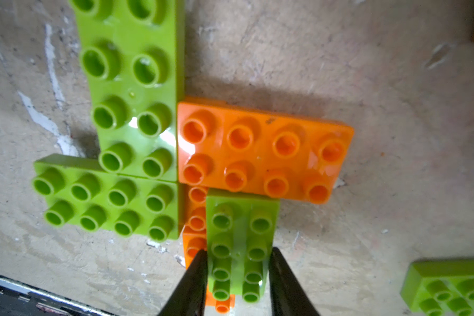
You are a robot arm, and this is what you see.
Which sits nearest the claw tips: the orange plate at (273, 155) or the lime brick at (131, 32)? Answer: the orange plate
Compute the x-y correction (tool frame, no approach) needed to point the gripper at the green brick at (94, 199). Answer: left: 6.7 centimeters, then up: 3.5 centimeters
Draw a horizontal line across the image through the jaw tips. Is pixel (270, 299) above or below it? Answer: below
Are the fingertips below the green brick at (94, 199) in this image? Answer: yes
